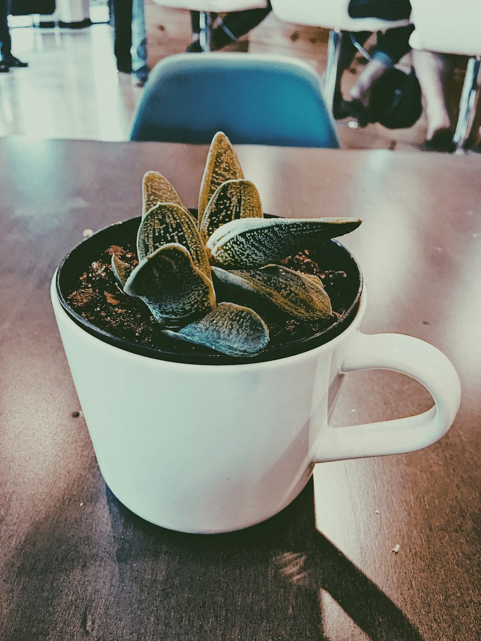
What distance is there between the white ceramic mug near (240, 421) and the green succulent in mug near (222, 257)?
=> Around 5.0 cm.
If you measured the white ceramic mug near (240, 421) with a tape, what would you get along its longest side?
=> About 11.5 cm.
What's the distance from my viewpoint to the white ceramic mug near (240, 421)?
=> 22.5 cm from the camera.
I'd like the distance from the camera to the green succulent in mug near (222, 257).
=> Roughly 23.3 cm.
